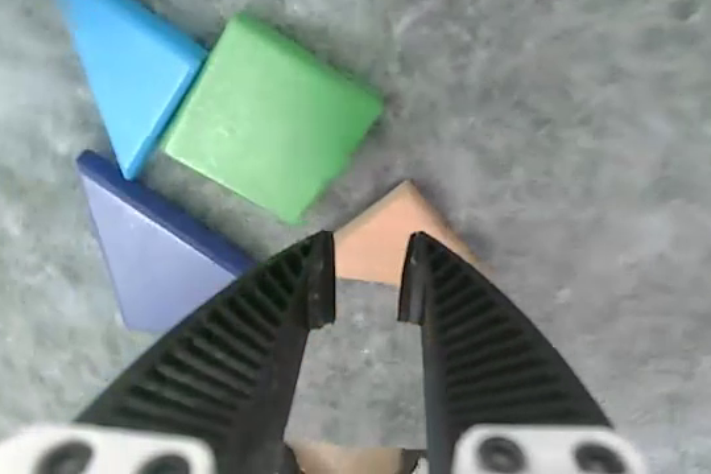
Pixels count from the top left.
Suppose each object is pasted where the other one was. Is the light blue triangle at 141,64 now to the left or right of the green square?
right
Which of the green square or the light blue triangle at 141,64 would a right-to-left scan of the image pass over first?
the green square
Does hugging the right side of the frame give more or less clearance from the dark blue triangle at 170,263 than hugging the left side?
more
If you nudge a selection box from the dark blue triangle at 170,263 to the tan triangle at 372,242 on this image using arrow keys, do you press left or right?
right
